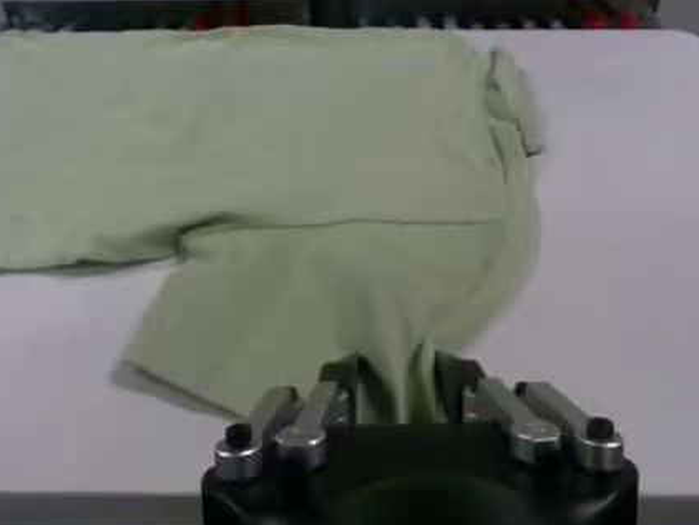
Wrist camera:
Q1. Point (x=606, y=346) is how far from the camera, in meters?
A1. The camera is 0.290 m from point (x=606, y=346).

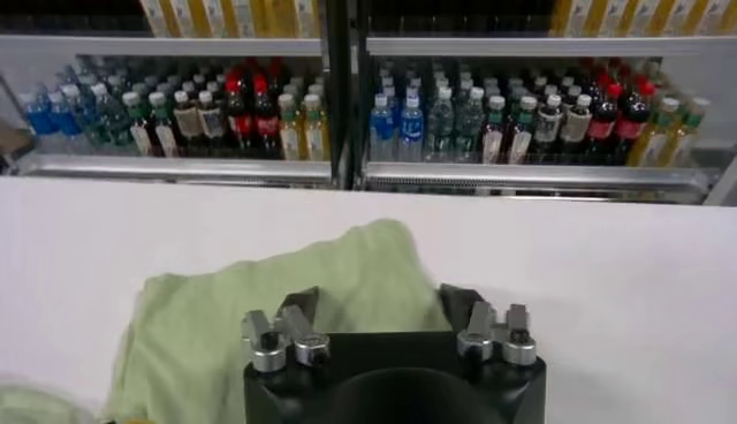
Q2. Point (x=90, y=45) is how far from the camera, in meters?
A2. The camera is 0.931 m from point (x=90, y=45).

